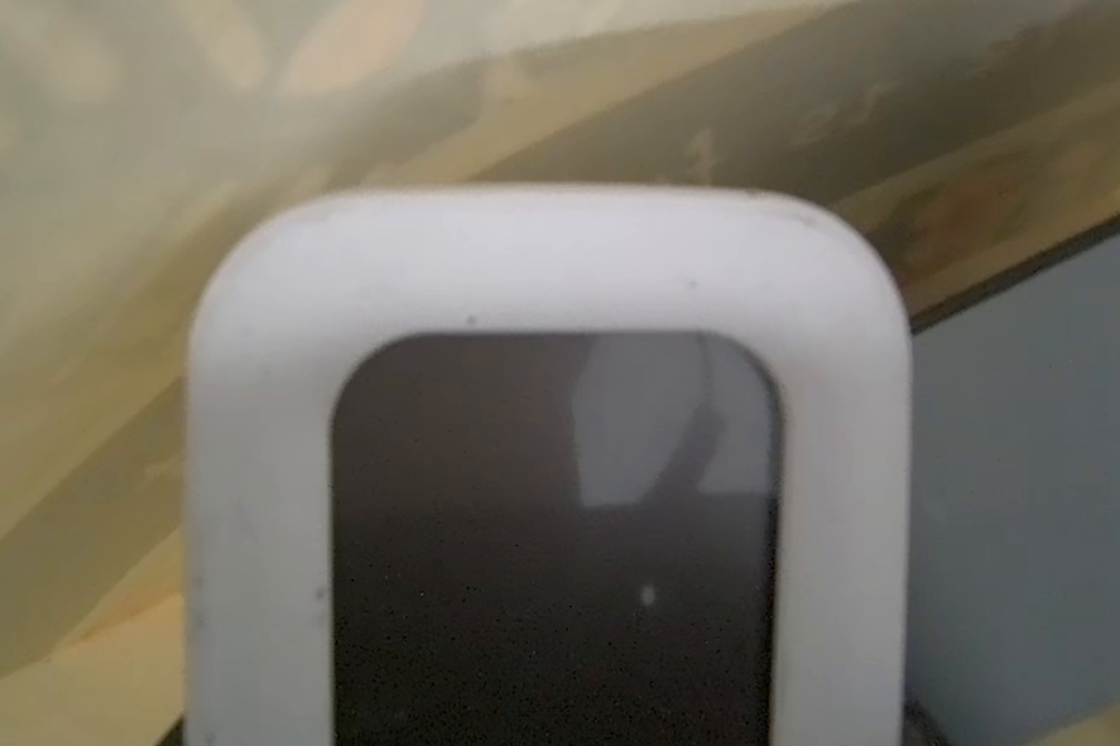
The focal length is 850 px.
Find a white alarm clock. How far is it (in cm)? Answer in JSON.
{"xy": [553, 412], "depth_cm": 7.2}
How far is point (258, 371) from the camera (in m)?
0.07
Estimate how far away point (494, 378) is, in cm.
7.2
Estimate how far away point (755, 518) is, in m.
0.07
